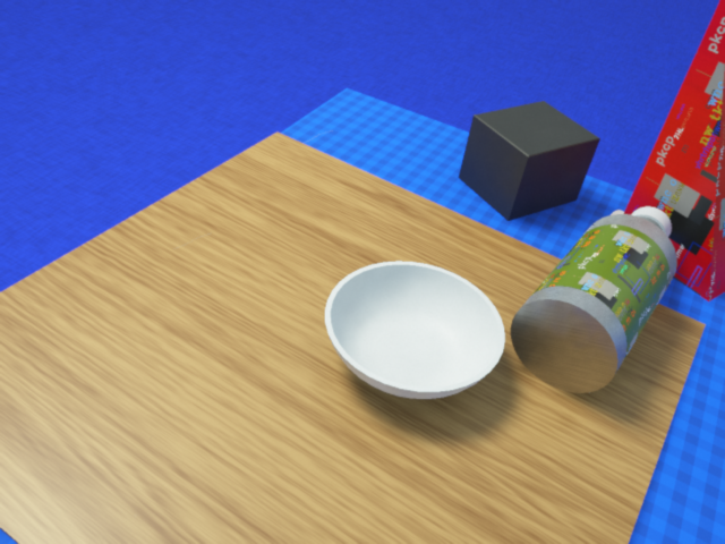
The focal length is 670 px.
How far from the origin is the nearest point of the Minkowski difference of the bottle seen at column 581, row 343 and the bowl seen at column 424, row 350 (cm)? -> Roughly 0.6cm
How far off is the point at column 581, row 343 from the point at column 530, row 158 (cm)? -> Roughly 17.6cm
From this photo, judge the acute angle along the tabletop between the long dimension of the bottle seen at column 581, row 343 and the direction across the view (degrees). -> Roughly 53 degrees
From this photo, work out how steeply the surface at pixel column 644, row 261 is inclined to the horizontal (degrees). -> Roughly 26 degrees
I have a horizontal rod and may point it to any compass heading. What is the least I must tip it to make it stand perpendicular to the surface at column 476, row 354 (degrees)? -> Roughly 42 degrees
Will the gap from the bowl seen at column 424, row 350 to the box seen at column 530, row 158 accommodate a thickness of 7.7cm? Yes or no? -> Yes
